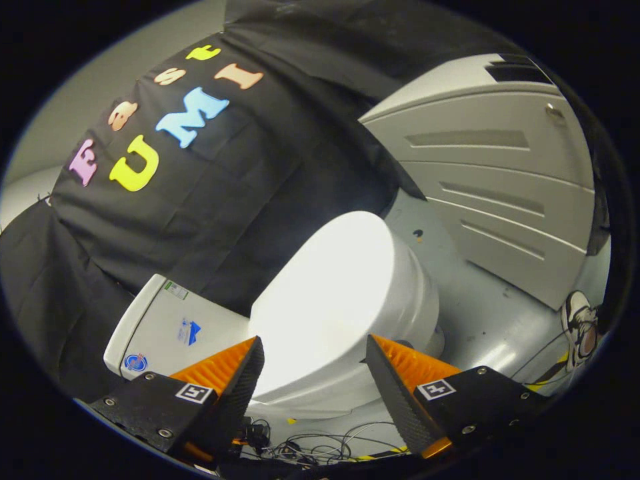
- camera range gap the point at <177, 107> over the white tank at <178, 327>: 0.424m
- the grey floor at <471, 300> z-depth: 0.448m
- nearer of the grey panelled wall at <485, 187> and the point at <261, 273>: the grey panelled wall at <485, 187>
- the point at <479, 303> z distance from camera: 0.425m
